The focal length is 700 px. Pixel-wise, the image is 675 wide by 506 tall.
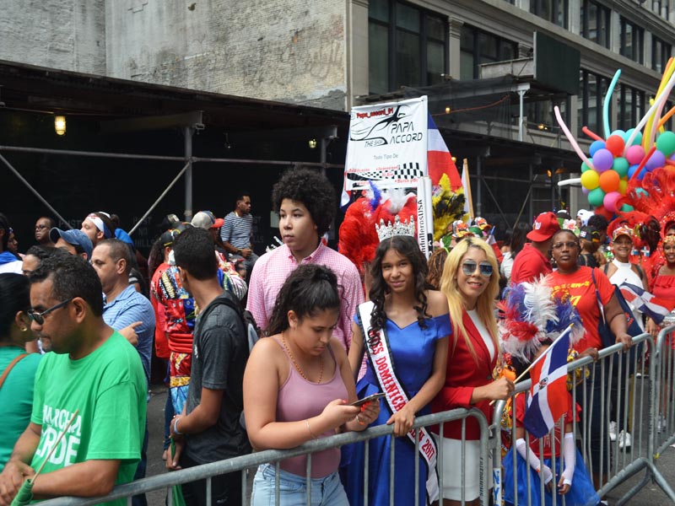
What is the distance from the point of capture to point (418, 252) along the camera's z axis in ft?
12.2

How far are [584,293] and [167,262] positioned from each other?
10.9 feet

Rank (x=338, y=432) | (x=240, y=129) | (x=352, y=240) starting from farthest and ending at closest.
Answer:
(x=240, y=129) → (x=352, y=240) → (x=338, y=432)

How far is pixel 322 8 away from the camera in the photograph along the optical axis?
20.0m

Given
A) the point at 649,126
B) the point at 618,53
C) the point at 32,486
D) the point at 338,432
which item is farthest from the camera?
the point at 618,53

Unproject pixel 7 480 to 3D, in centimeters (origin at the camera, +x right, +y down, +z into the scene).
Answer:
(-115, 79, 243)

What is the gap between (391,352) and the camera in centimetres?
351

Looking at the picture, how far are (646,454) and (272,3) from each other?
18.8 metres

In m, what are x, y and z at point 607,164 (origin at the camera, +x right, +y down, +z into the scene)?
(4.87, -1.59, 12.62)

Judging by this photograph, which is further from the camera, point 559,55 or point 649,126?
point 559,55

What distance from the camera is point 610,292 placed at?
5.55 metres

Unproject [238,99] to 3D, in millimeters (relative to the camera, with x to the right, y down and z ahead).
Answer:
(-1614, -2507, 11383)

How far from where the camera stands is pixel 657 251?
25.6 ft

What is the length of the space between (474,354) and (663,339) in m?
2.67

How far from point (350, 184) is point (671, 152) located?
771cm

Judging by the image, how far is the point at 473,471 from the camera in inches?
145

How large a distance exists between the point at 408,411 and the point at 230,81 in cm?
2055

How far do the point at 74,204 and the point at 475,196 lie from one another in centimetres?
1114

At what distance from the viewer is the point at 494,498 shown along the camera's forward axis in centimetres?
372

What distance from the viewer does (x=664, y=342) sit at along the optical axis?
598cm

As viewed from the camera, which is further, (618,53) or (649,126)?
(618,53)

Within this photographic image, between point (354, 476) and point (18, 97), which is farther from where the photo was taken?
point (18, 97)

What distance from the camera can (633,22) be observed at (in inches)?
1448
